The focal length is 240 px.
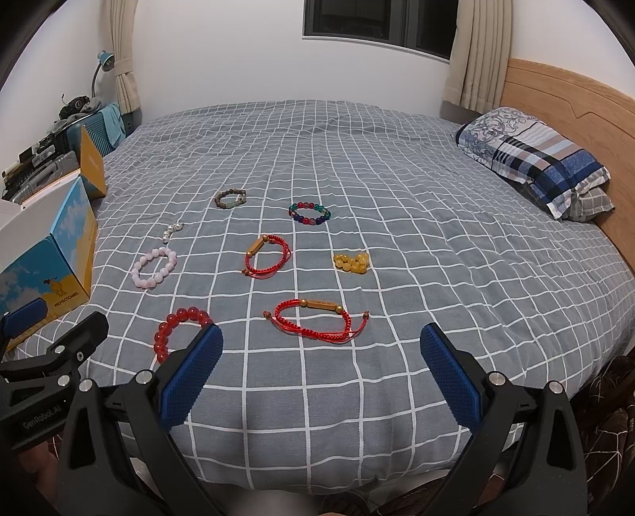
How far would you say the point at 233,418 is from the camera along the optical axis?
0.155 metres

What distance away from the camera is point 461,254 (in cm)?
33.8

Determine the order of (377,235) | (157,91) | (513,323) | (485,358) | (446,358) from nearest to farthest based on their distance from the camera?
(446,358) < (485,358) < (513,323) < (377,235) < (157,91)

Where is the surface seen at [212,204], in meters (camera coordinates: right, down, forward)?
(-0.196, -0.096, 0.393)

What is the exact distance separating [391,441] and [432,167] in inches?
27.70

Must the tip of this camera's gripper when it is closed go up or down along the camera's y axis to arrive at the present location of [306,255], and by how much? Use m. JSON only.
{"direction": "up", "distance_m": 0.040}

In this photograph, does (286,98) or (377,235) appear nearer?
(377,235)

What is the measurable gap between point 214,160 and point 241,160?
0.275 feet

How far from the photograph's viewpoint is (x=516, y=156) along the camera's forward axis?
0.561m

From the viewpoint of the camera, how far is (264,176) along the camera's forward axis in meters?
0.493

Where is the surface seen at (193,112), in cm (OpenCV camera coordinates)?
(-67.4, -75.6, 96.4)

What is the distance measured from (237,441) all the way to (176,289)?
19.0cm

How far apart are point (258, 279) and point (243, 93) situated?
1.171m

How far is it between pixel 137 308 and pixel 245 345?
0.153 meters

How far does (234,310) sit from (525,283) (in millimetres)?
410

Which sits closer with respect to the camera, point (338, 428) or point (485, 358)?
point (338, 428)

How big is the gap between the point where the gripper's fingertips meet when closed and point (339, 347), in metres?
0.098

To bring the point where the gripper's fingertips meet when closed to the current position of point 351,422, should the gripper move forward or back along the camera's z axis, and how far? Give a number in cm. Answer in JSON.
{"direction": "forward", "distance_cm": 3.5}

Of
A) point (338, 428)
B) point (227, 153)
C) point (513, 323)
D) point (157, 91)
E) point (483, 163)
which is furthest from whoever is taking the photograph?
point (157, 91)

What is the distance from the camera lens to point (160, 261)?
29.1cm

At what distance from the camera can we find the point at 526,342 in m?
0.209

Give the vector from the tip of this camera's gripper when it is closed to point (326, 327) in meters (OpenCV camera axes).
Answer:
(0.001, 0.029, 0.100)

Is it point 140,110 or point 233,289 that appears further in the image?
point 140,110

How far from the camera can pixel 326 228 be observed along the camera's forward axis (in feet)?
1.179

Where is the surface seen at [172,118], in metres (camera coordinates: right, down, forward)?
(-0.787, -0.726, 0.933)

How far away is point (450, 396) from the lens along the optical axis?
74 mm

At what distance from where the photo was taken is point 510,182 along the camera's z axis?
0.614 m
